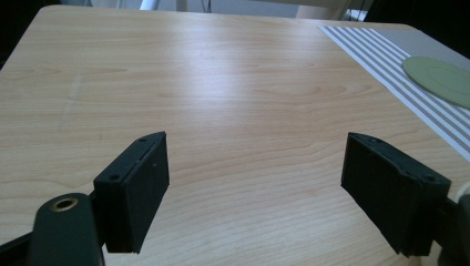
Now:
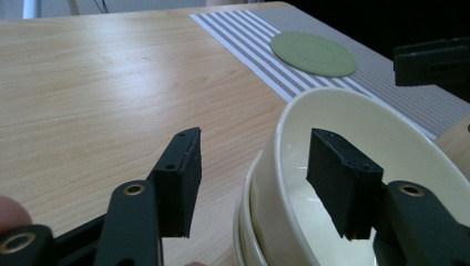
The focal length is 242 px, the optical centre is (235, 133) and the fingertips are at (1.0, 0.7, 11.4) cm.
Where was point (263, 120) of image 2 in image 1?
[407, 139]
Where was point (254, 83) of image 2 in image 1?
[392, 102]
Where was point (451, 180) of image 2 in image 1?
out of view
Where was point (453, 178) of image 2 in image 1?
out of view
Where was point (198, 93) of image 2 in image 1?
[340, 101]
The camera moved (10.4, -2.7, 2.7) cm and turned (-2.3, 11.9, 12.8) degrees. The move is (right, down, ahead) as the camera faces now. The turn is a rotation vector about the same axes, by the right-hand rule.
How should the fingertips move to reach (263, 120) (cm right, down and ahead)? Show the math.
Match in image 1: (407, 139)
Lens distortion: small
Corrected for the turn = (407, 139) rotated by (2.3, -11.9, -12.8) degrees = (337, 100)
Disparity in x = 337 - 263 = 74 px
Pixels from centre = 337 - 235 = 102 px
Depth = (focal length · move right - pixels from centre · move ahead) / disparity = (242 · 10.4 - 102 · 2.7) / 74 = (2516.8 - 275.4) / 74 = 2241.4 / 74 = 30.3 cm
Right of the camera = (x - centre x) · depth / focal length = (263 - 235) · 30.3 / 242 = 3.5 cm
Down from the camera = (y - centre y) · depth / focal length = (120 - 133) · 30.3 / 242 = -1.6 cm
From the fingertips = (right, down, depth) - fingertips = (3.5, -1.6, 30.3) - (1.0, 0.7, 11.4) = (2.5, -2.3, 18.9) cm
Would the fingertips close on that exact spot? no
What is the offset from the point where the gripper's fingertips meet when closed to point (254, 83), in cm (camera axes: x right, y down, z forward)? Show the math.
Match in image 1: (392, 102)
Lens distortion: small
Corrected for the turn = (392, 102) rotated by (2.3, -11.9, -12.8) degrees = (319, 70)
Disparity in x = 319 - 254 = 65 px
Pixels from centre = 319 - 235 = 84 px
Depth = (focal length · move right - pixels from centre · move ahead) / disparity = (242 · 10.4 - 84 · 2.7) / 65 = (2516.8 - 226.8) / 65 = 2290 / 65 = 35.2 cm
Right of the camera = (x - centre x) · depth / focal length = (254 - 235) · 35.2 / 242 = 2.8 cm
Down from the camera = (y - centre y) · depth / focal length = (83 - 133) · 35.2 / 242 = -7.3 cm
From the fingertips = (right, down, depth) - fingertips = (2.8, -7.3, 35.2) - (1.0, 0.7, 11.4) = (1.8, -8.0, 23.8) cm
Would the fingertips close on that exact spot? no
